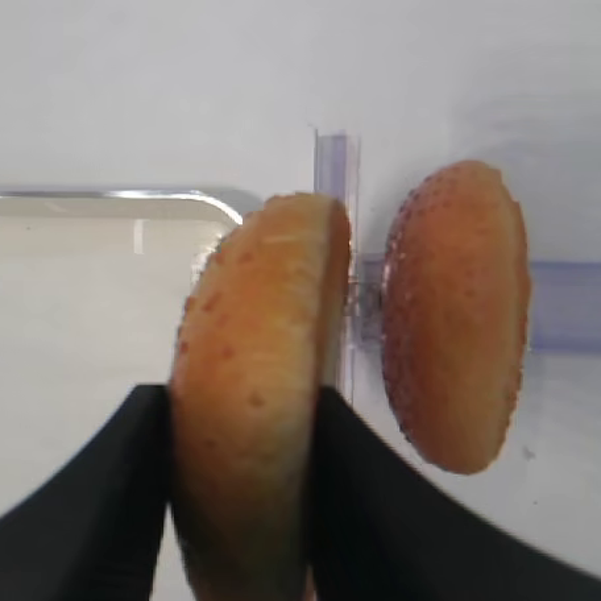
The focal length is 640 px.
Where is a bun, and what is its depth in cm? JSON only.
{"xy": [456, 293], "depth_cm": 16.6}
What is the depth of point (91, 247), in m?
0.282
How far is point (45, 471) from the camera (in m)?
0.298
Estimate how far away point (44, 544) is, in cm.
6.8
